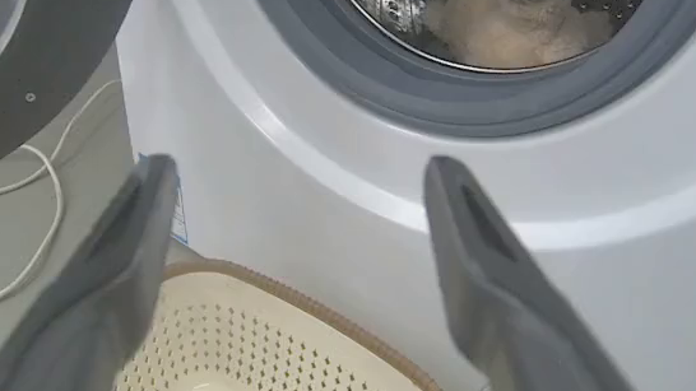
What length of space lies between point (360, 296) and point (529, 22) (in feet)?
0.94

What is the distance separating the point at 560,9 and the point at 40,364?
534 mm

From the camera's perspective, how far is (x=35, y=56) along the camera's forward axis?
453mm

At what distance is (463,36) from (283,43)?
8.45 inches

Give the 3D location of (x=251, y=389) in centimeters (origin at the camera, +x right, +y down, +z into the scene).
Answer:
(-9.8, 19.4, 63.7)

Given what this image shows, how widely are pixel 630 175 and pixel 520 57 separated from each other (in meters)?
0.19

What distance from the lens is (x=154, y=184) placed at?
0.10 m

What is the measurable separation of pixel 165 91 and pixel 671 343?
1.549ft

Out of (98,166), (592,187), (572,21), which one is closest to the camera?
(592,187)

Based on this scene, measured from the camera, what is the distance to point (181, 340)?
610 mm

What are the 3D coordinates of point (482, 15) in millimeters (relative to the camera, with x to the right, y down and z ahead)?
(126, -170, 591)

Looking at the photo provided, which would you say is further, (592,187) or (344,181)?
(344,181)

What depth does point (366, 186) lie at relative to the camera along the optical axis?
53.3 centimetres

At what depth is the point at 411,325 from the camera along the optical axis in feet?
1.90

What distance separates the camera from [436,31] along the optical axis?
70.8 cm

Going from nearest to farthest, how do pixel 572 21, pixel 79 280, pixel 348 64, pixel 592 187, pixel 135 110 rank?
1. pixel 79 280
2. pixel 592 187
3. pixel 348 64
4. pixel 572 21
5. pixel 135 110

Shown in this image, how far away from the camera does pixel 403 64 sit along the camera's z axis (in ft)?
1.70

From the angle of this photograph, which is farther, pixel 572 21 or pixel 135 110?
pixel 135 110

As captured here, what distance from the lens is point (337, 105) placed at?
0.51 metres

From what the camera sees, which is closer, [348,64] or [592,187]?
[592,187]

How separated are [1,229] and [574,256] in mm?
701

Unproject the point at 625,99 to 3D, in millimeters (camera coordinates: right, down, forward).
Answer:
(164, -58, 385)

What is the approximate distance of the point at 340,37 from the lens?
51.4 centimetres
